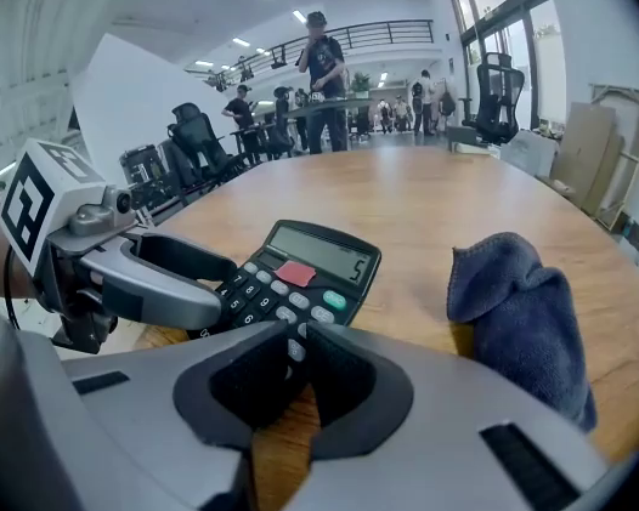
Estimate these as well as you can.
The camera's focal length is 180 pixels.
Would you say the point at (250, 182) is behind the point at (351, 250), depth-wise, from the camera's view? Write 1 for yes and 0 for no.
1

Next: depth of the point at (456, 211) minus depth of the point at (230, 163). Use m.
-1.486

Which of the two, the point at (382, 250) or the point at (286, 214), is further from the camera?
point at (286, 214)

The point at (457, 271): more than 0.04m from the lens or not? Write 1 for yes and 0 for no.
1

